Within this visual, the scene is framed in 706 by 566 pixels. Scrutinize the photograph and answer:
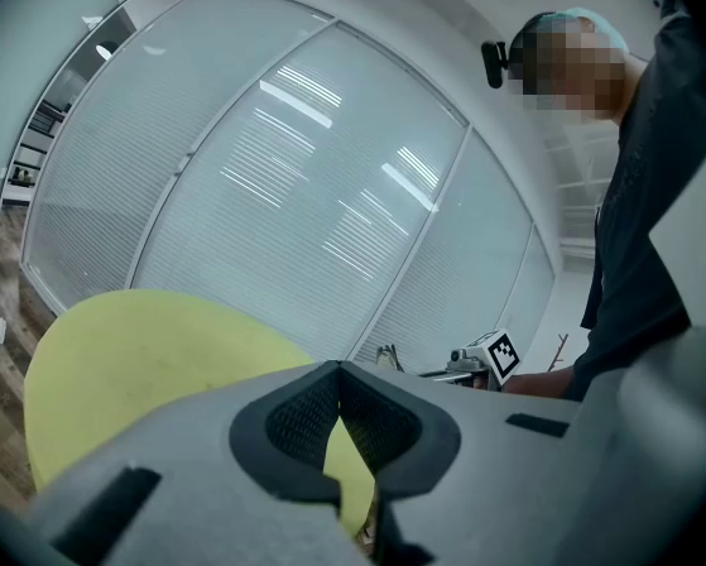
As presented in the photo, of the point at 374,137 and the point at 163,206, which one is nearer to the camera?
the point at 163,206

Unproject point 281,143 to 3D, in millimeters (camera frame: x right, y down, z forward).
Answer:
(-298, -591, 652)

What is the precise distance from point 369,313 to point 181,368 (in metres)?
0.77

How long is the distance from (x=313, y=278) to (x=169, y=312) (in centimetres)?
54.5

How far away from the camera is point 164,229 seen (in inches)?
22.09

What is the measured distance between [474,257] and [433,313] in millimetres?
454

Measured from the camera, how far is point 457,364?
0.30m

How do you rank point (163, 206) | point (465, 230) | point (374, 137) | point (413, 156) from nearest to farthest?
point (163, 206)
point (374, 137)
point (413, 156)
point (465, 230)

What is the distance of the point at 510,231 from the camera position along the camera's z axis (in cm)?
122.4

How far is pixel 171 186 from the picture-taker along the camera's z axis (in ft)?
1.71

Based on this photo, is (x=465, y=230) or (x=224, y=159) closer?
(x=224, y=159)

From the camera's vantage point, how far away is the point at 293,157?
683 mm

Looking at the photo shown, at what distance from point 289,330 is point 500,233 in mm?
1506

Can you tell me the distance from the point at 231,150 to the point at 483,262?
152.9 cm

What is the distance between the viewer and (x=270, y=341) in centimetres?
67.8

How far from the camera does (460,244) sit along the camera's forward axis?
104.8 centimetres

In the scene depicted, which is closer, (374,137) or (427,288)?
(374,137)

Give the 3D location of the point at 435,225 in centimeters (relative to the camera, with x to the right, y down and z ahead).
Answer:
(44.5, -30.3, 96.4)

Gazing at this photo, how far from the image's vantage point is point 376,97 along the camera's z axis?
0.74 meters

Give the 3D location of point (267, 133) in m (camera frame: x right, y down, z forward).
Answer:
(-0.357, -0.636, 0.623)

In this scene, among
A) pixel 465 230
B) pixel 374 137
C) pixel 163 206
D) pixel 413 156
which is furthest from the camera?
pixel 465 230

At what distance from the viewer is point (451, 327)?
3.733 feet

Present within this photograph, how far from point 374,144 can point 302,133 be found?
34.4cm
